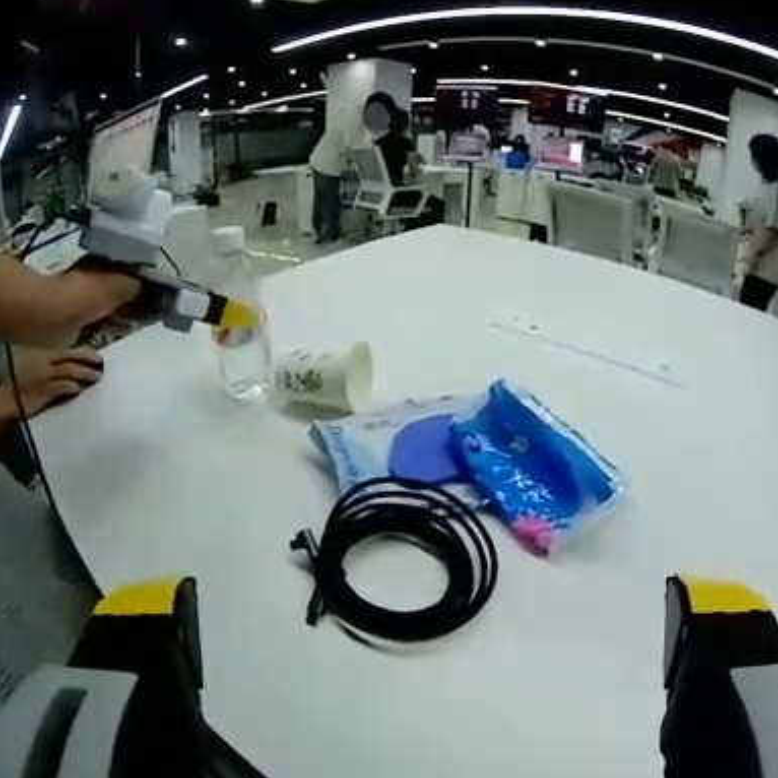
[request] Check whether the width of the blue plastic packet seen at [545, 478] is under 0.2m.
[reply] Yes.
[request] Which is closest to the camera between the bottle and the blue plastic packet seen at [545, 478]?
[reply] The blue plastic packet.
